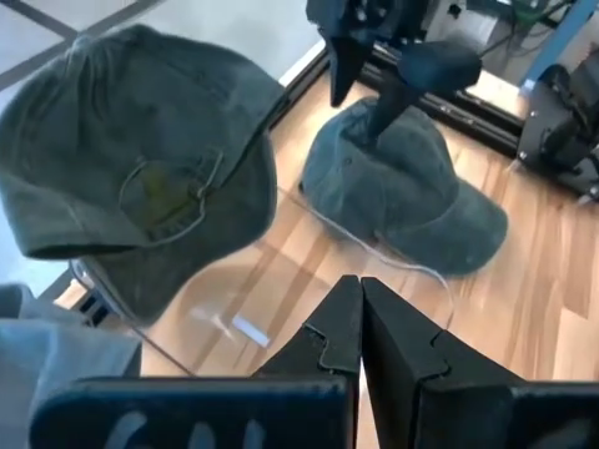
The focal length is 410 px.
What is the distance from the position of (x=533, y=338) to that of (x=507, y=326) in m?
0.03

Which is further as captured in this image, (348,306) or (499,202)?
(499,202)

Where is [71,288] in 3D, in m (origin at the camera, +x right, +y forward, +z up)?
(-0.205, 0.378, -0.058)

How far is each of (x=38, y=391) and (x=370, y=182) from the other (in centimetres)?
30.8

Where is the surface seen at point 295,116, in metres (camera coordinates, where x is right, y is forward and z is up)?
(-0.005, 0.550, 0.146)

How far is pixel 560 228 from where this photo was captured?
517mm

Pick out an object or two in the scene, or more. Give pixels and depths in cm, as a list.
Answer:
- table (552, 299): 45.3 cm

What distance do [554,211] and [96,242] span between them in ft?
1.82

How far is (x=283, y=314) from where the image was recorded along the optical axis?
0.40m

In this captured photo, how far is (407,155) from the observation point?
16.42 inches

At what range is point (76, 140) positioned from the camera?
28.2 centimetres

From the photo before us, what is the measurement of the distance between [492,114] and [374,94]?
0.602 feet

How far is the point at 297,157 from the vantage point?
0.51m

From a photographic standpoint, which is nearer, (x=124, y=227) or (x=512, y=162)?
(x=124, y=227)

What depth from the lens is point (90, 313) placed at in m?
0.36

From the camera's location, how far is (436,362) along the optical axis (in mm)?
61

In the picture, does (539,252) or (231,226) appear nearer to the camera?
(231,226)

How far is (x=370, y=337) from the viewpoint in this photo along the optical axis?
0.08m
